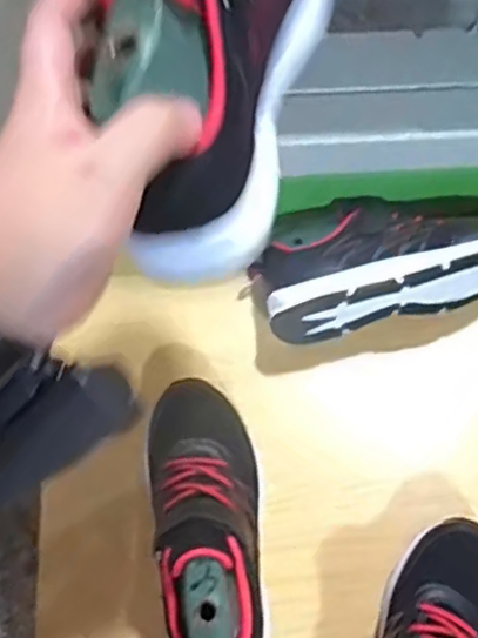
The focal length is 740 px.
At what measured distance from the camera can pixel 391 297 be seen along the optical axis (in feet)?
2.071

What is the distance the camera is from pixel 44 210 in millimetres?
275

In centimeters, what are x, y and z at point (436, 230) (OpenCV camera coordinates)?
(17.1, -7.6, 63.3)

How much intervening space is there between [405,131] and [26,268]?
0.422m

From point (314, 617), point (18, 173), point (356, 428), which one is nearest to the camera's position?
point (18, 173)

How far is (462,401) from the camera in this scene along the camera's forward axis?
2.141 ft

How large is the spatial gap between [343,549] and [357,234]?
269 millimetres

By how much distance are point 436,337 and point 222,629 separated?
0.326 metres

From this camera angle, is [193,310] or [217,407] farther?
[193,310]

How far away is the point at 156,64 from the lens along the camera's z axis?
1.003ft

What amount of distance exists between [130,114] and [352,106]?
1.160 ft

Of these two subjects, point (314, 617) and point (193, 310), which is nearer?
point (314, 617)

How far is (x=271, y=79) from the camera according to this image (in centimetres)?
38.4

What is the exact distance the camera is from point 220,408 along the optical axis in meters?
0.621

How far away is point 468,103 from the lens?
0.616 m

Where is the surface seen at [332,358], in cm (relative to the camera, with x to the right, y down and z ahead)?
(8.7, 3.7, 67.0)

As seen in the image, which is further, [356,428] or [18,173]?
[356,428]

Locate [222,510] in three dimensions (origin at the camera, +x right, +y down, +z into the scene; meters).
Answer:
(-0.011, 0.138, 0.529)

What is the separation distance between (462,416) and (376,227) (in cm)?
18.5

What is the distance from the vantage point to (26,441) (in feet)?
0.942

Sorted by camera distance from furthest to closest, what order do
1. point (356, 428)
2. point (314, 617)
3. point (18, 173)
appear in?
1. point (356, 428)
2. point (314, 617)
3. point (18, 173)

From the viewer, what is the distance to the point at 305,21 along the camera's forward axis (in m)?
0.397

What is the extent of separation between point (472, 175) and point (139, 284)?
32.1 centimetres
